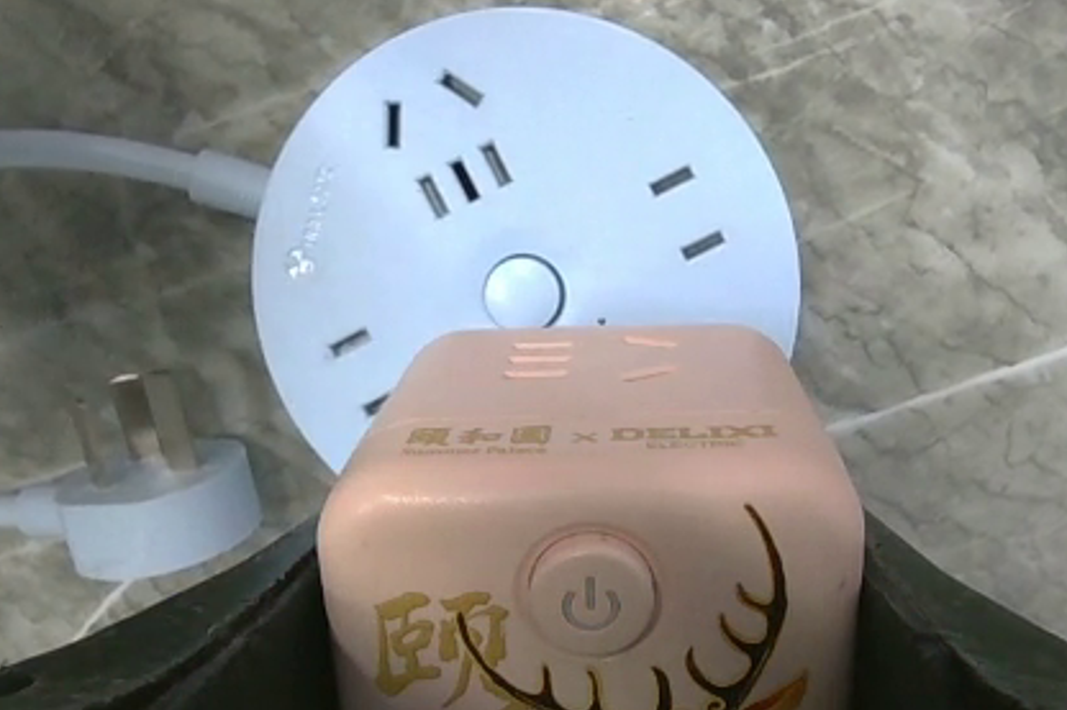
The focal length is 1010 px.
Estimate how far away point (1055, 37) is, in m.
0.199
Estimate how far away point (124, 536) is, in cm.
19.3
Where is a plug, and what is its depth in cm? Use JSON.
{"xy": [165, 503], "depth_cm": 19.7}
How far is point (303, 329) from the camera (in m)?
0.185
